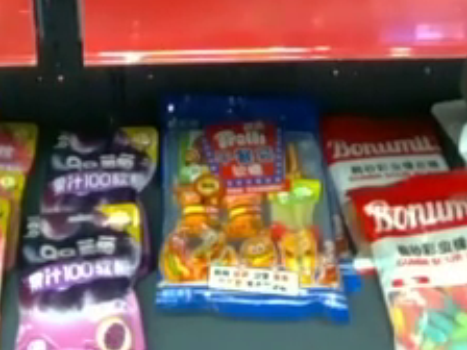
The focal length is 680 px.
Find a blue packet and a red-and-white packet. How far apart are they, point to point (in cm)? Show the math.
Blue packet: pixel (247, 261), depth: about 60.1 cm
Red-and-white packet: pixel (459, 319), depth: about 58.0 cm
Difference across the image: about 18.6 cm
Depth difference = 60.1 - 58.0 = 2.1 cm
Straight-line distance = sqrt(difference across the image^2 + depth difference^2) = sqrt(18.6^2 + 2.1^2) = 18.7 cm
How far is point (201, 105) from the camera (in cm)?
71.8
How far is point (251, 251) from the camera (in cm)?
60.9
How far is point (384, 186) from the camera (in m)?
0.65
